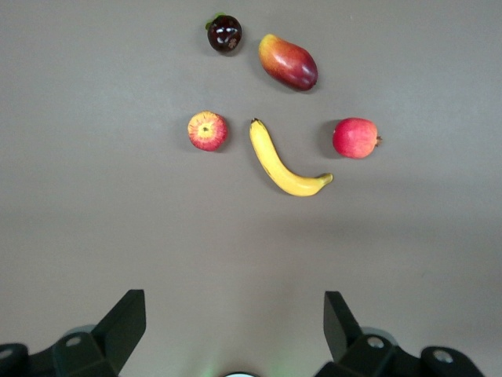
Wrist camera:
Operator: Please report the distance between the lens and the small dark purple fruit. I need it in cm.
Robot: The small dark purple fruit sits about 52.0 centimeters away.
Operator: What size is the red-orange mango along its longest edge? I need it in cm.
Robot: 11.7 centimeters end to end.
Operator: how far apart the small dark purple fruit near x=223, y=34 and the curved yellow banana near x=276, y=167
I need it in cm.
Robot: About 25.0 centimeters apart.
